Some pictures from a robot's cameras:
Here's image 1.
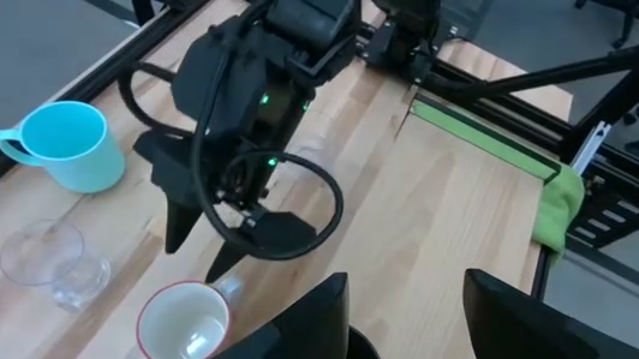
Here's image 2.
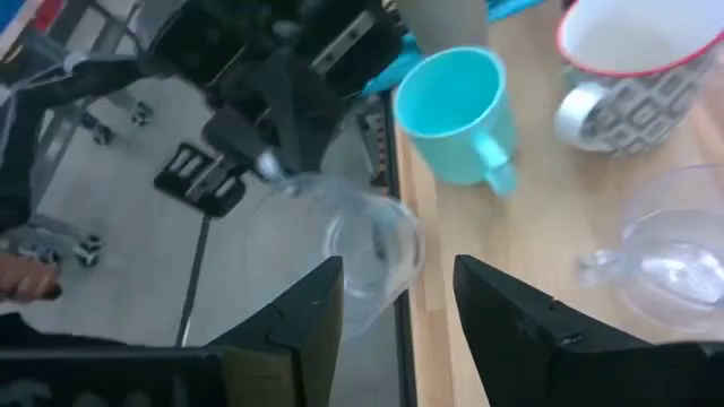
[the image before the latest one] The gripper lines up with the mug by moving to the left.
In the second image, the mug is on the right.
